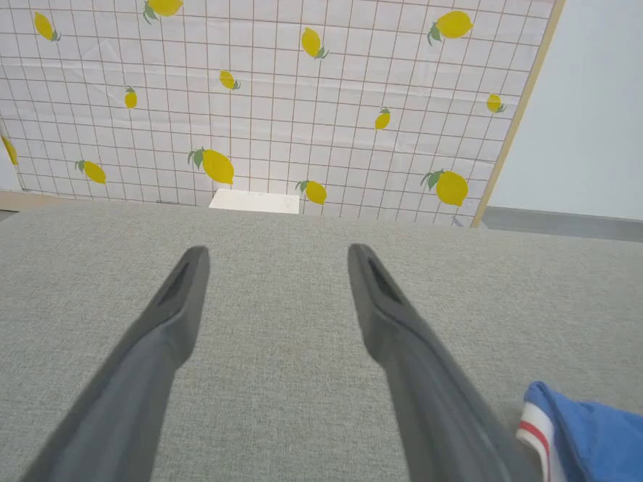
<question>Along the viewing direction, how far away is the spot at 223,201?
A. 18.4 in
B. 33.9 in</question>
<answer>B.</answer>
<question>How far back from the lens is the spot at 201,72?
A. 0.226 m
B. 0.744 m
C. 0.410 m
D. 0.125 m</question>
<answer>B.</answer>
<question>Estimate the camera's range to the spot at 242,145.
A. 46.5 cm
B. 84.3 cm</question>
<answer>B.</answer>
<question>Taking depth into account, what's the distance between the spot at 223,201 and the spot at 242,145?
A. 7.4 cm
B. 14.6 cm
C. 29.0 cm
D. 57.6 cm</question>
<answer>B.</answer>
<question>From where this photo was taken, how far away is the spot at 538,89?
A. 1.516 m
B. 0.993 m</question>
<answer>B.</answer>
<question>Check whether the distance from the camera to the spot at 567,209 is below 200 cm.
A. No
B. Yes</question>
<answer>B.</answer>
